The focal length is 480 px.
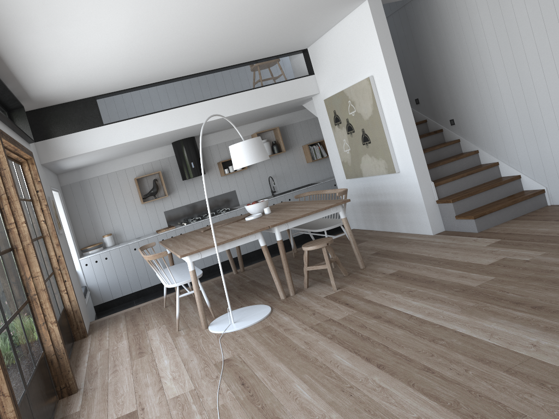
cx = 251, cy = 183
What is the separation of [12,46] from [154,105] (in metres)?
2.81

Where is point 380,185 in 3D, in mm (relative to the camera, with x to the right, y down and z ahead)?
(1712, 28, 6424)

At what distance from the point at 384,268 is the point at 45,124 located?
177 inches

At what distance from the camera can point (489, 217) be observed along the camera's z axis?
206 inches

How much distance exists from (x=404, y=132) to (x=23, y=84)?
421 centimetres

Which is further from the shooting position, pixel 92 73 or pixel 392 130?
pixel 392 130

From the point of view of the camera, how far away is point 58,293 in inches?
215

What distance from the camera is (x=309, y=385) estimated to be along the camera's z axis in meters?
2.90

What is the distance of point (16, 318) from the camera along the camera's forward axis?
131 inches

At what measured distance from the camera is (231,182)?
8.78 metres

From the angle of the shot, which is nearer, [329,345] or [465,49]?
[329,345]

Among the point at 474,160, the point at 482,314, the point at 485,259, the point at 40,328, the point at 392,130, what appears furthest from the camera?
the point at 474,160

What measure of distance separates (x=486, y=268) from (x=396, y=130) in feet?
7.18

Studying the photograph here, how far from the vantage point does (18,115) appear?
5590 mm

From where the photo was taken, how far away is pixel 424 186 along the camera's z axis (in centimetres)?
565

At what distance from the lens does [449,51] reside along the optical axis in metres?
6.24

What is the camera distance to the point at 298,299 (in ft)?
15.3

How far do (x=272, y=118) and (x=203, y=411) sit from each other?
6685mm

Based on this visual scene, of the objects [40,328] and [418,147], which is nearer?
[40,328]

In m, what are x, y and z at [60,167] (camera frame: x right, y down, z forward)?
(-2.83, -0.24, 7.16)

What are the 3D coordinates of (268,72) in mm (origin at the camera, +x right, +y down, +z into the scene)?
(241, -1650, 7140)

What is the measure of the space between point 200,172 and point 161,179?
2.16 ft

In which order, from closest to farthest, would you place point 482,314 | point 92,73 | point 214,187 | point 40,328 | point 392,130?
point 482,314 < point 40,328 < point 92,73 < point 392,130 < point 214,187
